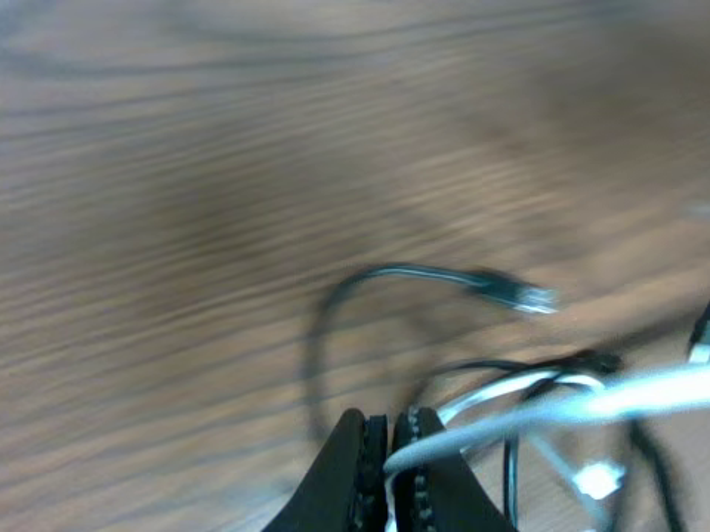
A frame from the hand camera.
the surface at (x=657, y=58) camera depth: 307 mm.
the surface at (x=65, y=50) depth estimate: 247 mm.
Euclidean distance the surface at (x=163, y=166) to the surface at (x=65, y=50): 77 mm.
